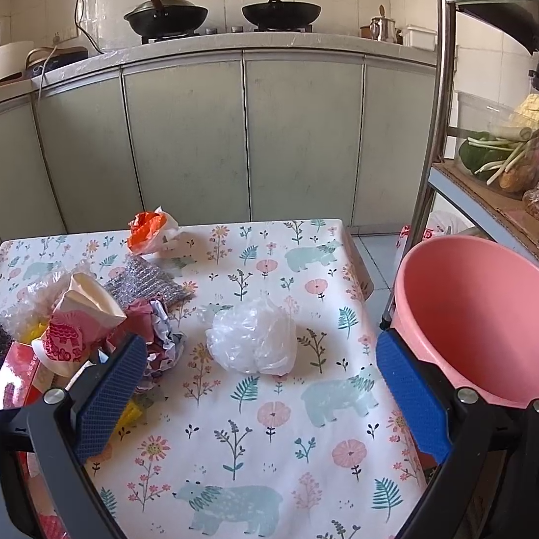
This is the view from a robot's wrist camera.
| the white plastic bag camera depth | 0.20 meters |
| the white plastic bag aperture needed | 0.07 meters |
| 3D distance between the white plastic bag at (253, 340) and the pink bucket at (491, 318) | 0.32 meters |
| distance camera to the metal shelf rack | 0.35 meters |
